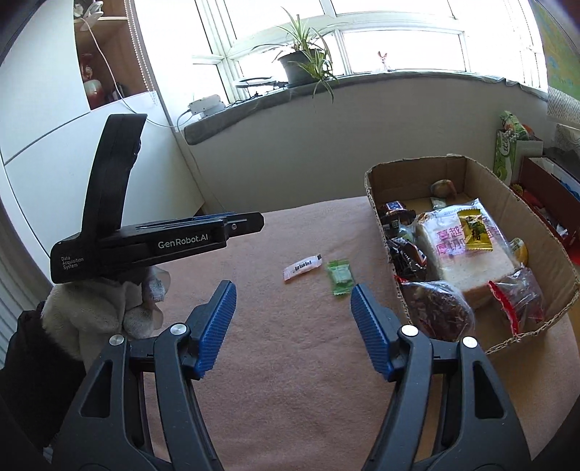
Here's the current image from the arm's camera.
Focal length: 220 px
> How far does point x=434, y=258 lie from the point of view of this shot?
Around 0.167 m.
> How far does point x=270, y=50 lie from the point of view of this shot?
Around 1.061 m.
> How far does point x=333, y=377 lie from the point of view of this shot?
Around 0.148 m.
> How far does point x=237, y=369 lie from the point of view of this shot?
Around 0.176 m.
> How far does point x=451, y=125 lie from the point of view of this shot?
Around 0.538 m.
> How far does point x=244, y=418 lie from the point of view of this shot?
Around 0.132 m.
